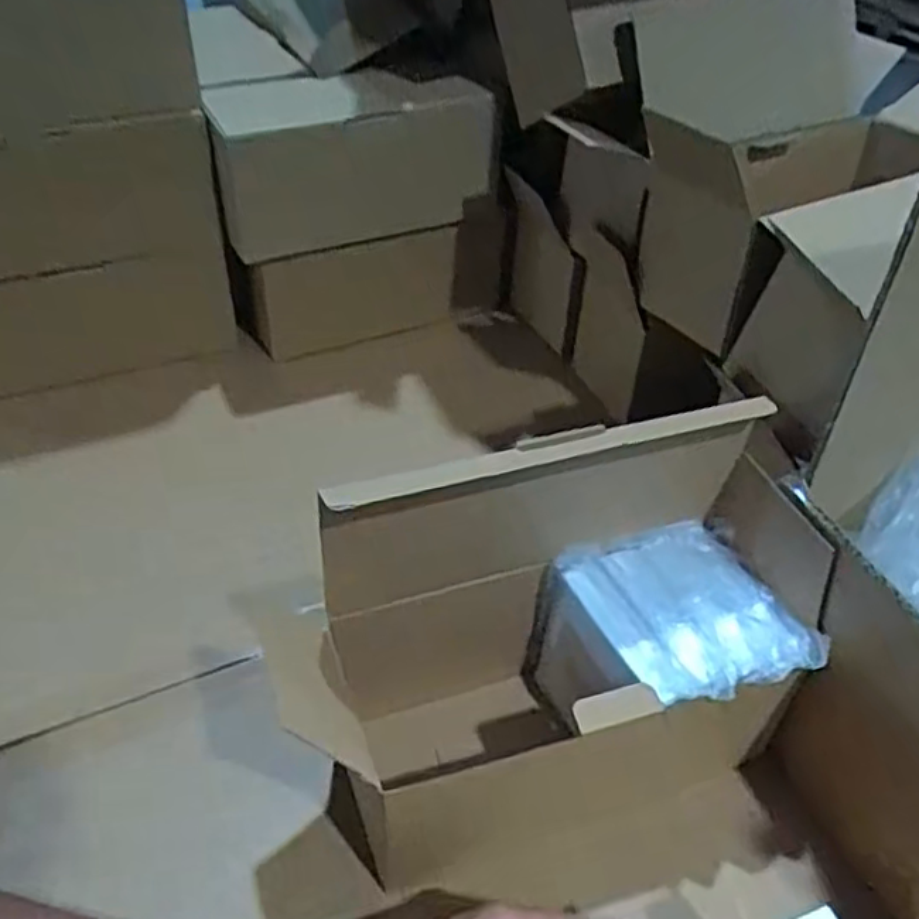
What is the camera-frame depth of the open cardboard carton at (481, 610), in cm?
39.4
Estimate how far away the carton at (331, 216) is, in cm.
69.3
